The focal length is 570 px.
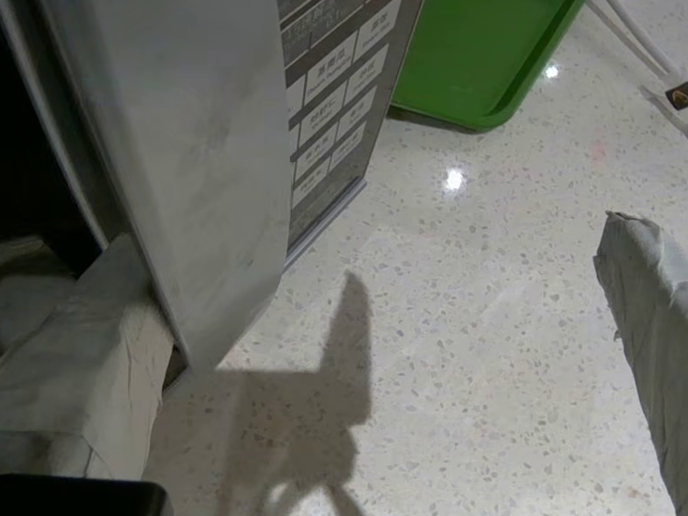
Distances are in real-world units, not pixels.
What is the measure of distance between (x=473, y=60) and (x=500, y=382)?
22.1cm

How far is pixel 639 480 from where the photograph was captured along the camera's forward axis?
0.937 feet

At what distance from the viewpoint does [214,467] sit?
25.8 cm

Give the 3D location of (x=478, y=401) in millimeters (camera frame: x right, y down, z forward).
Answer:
(69, 74, 289)

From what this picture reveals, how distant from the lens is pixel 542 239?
337 millimetres

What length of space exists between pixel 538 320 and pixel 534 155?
0.369 feet

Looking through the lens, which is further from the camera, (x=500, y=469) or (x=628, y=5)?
(x=628, y=5)

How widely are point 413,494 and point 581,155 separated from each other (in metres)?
0.241

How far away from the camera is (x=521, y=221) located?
1.116 ft

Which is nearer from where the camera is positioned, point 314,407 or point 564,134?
point 314,407

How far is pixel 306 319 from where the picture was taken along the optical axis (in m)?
0.295

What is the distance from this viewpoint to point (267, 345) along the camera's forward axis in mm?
286

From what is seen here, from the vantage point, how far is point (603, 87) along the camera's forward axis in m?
0.395

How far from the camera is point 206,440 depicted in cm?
26.3

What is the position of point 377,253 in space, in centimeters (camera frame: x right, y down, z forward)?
(1.8, -0.3, 31.7)

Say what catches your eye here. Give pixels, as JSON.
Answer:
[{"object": "button panel", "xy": [330, 70]}, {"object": "curved silver handle strip", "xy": [172, 131]}]

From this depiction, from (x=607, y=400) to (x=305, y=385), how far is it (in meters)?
0.163

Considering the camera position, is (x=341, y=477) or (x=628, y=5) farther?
(x=628, y=5)
